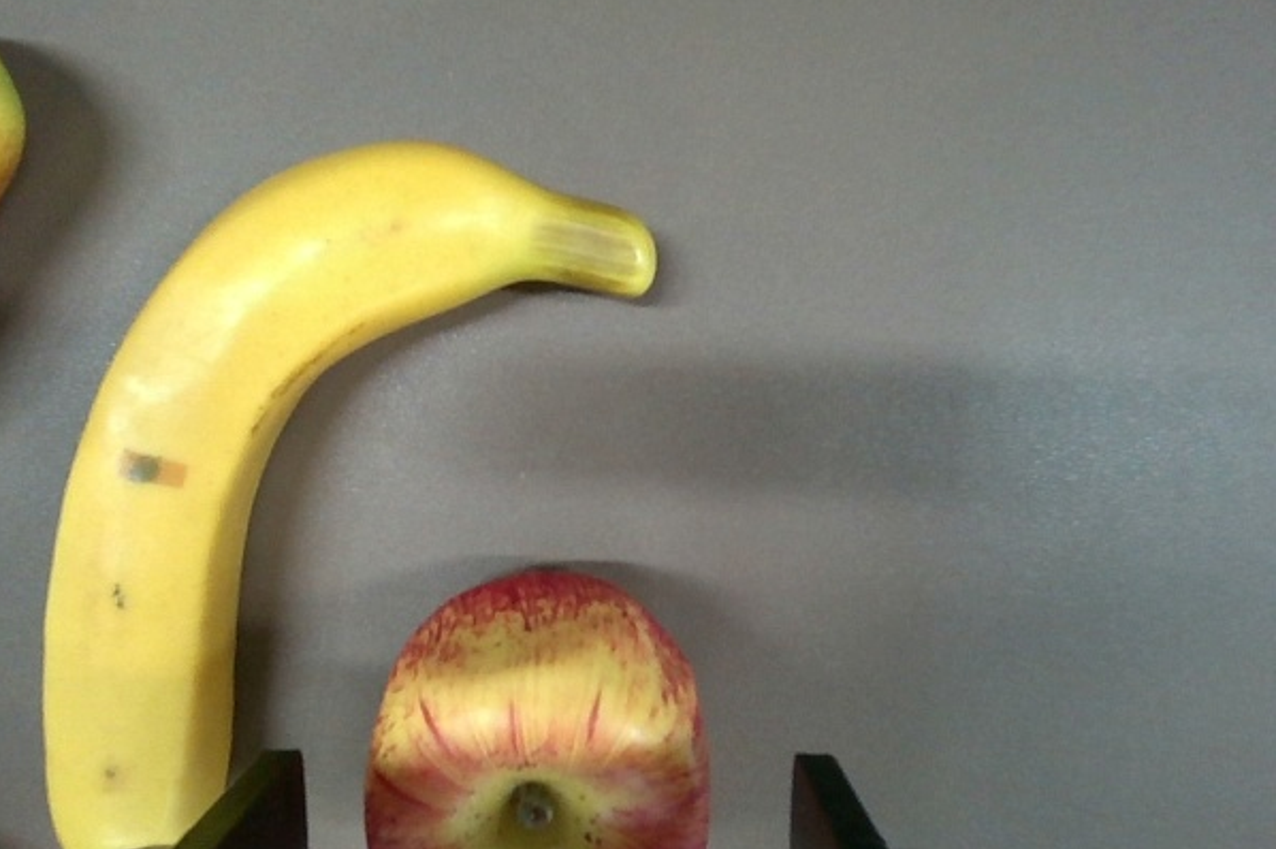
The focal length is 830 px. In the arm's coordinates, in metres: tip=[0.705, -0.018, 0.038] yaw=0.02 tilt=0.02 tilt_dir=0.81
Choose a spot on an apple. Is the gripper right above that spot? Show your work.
Apple: at (536, 809)
Spot straight below the gripper: (548, 799)
Error right in the image ≈ -0.002 m
Error up in the image ≈ 0.005 m
Image right, in the arm's axes = (cos(yaw), sin(yaw)) = (cos(0.02), sin(0.02)) = (1.000, 0.020)
Image up, in the arm's axes = (-sin(yaw), cos(yaw)) = (-0.020, 1.000)
Move = error right · image right + error up · image up = -0.002 · (1.000, 0.020) + 0.005 · (-0.020, 1.000) = (-0.002, 0.005) m
New position = tip + move = (0.705, -0.018) + (-0.002, 0.005) = (0.703, -0.013) m
Length of the move = √((-0.002)² + 0.005²) = 0.005 m
Lined up (within 0.02 m)? 0.005 < 0.02, so yes
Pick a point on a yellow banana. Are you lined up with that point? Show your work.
Yellow banana: at (231, 459)
Spot straight below the gripper: (548, 799)
Error right in the image ≈ -0.063 m
Error up in the image ≈ 0.069 m
Image right, in the arm's axes = (cos(yaw), sin(yaw)) = (cos(0.02), sin(0.02)) = (1.000, 0.020)
Image up, in the arm's axes = (-sin(yaw), cos(yaw)) = (-0.020, 1.000)
Move = error right · image right + error up · image up = -0.063 · (1.000, 0.020) + 0.069 · (-0.020, 1.000) = (-0.064, 0.068) m
New position = tip + move = (0.705, -0.018) + (-0.064, 0.068) = (0.641, 0.050) m
Length of the move = √((-0.064)² + 0.068²) = 0.093 m
Lined up (within 0.02 m)? 0.093 ≥ 0.02, so no
